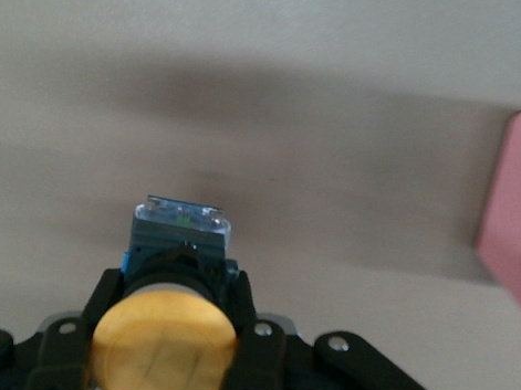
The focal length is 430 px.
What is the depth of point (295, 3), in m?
0.231
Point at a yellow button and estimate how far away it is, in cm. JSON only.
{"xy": [163, 349], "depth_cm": 10.9}
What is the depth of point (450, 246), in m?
0.261
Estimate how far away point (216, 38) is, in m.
0.237
